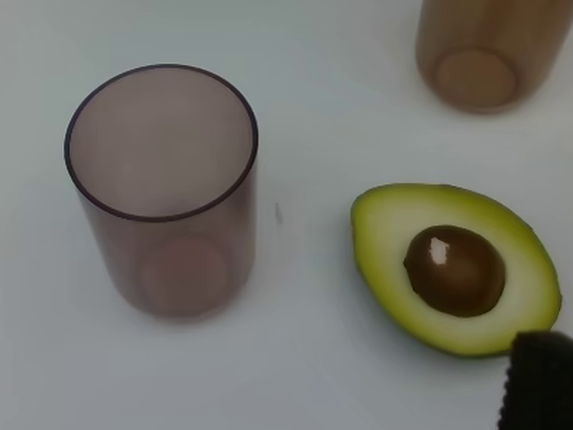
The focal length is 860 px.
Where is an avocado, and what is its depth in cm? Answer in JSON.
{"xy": [463, 274], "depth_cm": 33.8}
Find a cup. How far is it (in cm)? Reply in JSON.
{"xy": [160, 142], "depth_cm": 37.3}
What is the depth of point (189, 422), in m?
0.358
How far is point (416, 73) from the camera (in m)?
0.456
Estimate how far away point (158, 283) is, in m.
0.347
